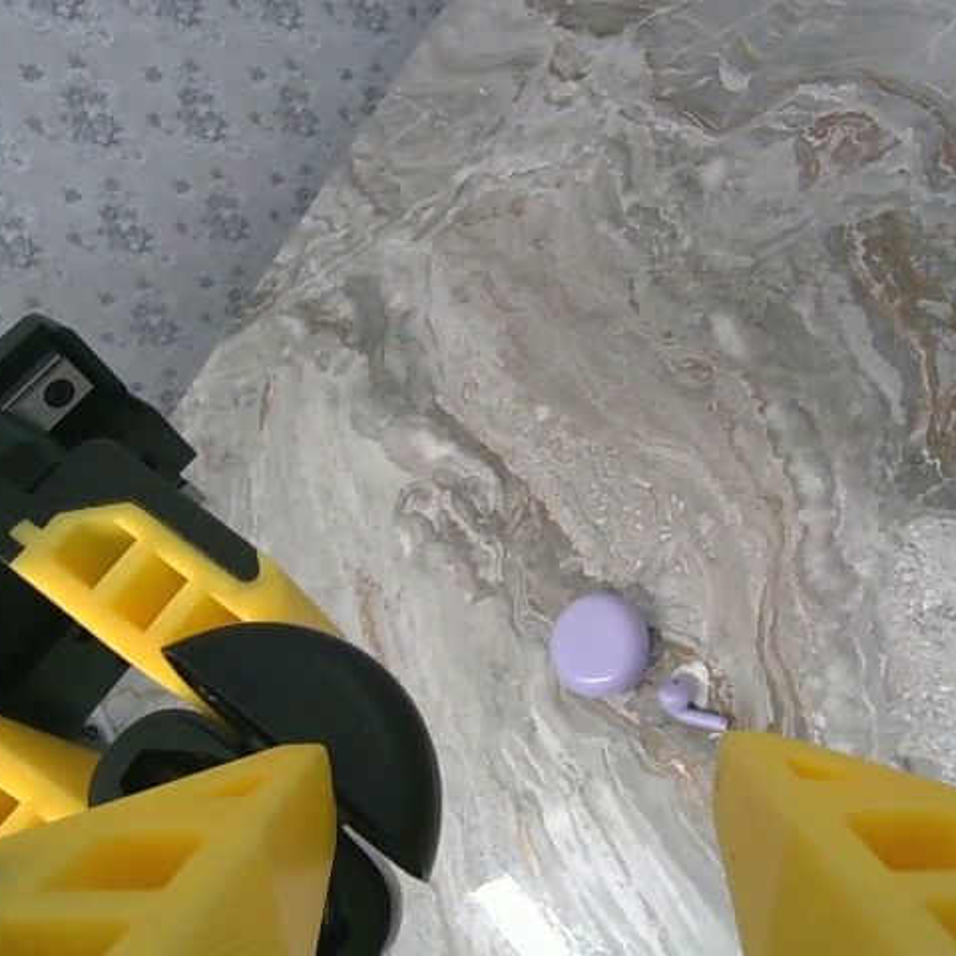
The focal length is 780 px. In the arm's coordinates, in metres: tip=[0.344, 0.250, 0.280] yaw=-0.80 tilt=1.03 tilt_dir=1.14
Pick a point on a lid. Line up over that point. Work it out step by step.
Lid: at (303, 727)
Going straight down, the gripper lands at: (881, 844)
Gap right in the image ≈ -0.029 m
Gap up in the image ≈ 0.007 m
Image right, in the arm's axes = (cos(yaw), sin(yaw)) = (cos(-0.80), sin(-0.80)) = (0.697, -0.717)
Image up, in the arm's axes = (-sin(yaw), cos(yaw)) = (0.717, 0.697)
Move = gap right × image right + gap up × image up = -0.029 × (0.697, -0.717) + 0.007 × (0.717, 0.697) = (-0.015, 0.026) m
New position = tip + move = (0.344, 0.250) + (-0.015, 0.026) = (0.329, 0.276) m
Distance to move = √((-0.015)² + 0.026²) = 0.030 m
Already lined up (within 0.02 m)? 0.030 ≥ 0.02, so no
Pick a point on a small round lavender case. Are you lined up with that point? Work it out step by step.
Small round lavender case: at (598, 644)
Going straight down, the gripper lands at: (881, 844)
Gap right in the image ≈ -0.102 m
Gap up in the image ≈ 0.089 m
Image right, in the arm's axes = (cos(yaw), sin(yaw)) = (cos(-0.80), sin(-0.80)) = (0.697, -0.717)
Image up, in the arm's axes = (-sin(yaw), cos(yaw)) = (0.717, 0.697)
Move = gap right × image right + gap up × image up = -0.102 × (0.697, -0.717) + 0.089 × (0.717, 0.697) = (-0.007, 0.135) m
New position = tip + move = (0.344, 0.250) + (-0.007, 0.135) = (0.337, 0.385) m
Distance to move = √((-0.007)² + 0.135²) = 0.135 m
Lined up (within 0.02 m)? 0.135 ≥ 0.02, so no
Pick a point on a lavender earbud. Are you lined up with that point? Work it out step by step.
Lavender earbud: at (686, 698)
Going straight down, the gripper lands at: (881, 844)
Gap right in the image ≈ -0.067 m
Gap up in the image ≈ 0.062 m
Image right, in the arm's axes = (cos(yaw), sin(yaw)) = (cos(-0.80), sin(-0.80)) = (0.697, -0.717)
Image up, in the arm's axes = (-sin(yaw), cos(yaw)) = (0.717, 0.697)
Move = gap right × image right + gap up × image up = -0.067 × (0.697, -0.717) + 0.062 × (0.717, 0.697) = (-0.002, 0.091) m
New position = tip + move = (0.344, 0.250) + (-0.002, 0.091) = (0.342, 0.341) m
Distance to move = √((-0.002)² + 0.091²) = 0.091 m
Lined up (within 0.02 m)? 0.091 ≥ 0.02, so no
